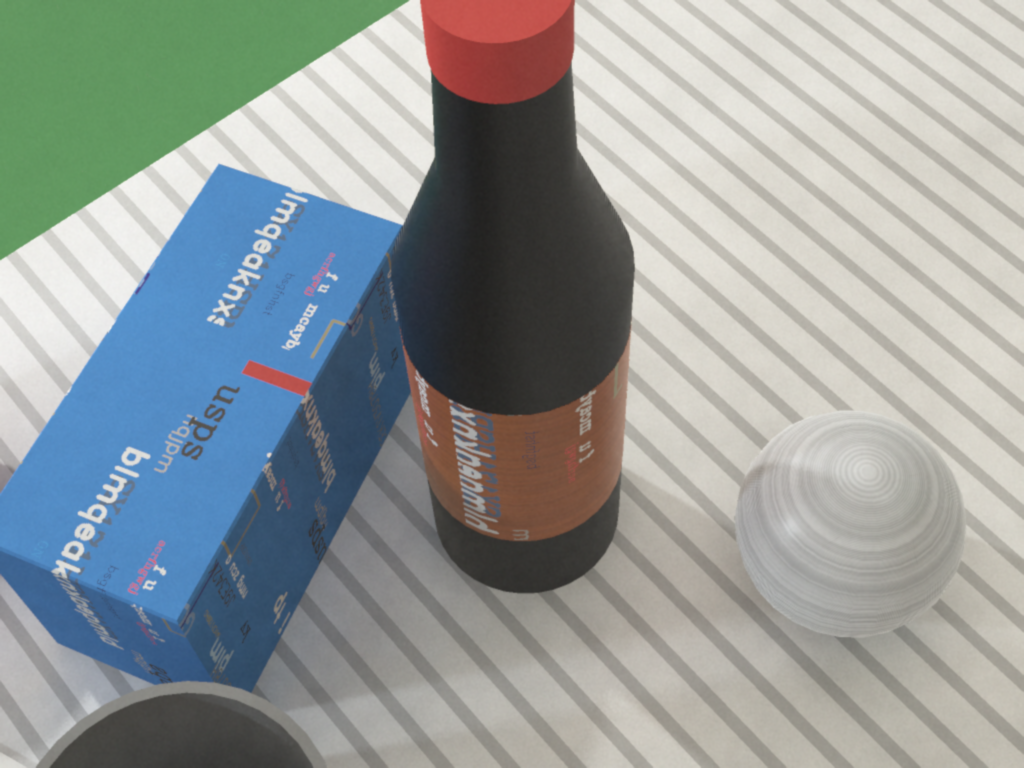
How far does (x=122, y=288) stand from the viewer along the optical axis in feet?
1.76

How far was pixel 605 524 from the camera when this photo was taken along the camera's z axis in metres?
0.46

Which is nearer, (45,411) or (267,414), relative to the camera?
(267,414)

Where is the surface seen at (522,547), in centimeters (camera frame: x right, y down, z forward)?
(0.3, 4.8, 44.2)

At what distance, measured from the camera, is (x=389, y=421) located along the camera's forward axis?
498 millimetres

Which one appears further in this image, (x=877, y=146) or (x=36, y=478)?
(x=877, y=146)

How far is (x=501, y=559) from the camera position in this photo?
1.481 ft

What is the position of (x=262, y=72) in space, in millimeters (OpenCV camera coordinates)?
(-293, -366, 1763)

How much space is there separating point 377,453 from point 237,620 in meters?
0.09

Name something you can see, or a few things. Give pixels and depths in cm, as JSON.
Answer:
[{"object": "ball", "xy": [850, 523], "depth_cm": 41.2}]

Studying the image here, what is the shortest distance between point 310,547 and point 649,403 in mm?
124

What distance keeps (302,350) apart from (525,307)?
10.5 centimetres

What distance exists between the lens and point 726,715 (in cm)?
45.0

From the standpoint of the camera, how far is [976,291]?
524mm

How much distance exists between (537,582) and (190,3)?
1.51 m

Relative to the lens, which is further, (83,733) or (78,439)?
(78,439)

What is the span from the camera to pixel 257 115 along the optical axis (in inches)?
22.64

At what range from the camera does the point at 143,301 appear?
0.44 metres
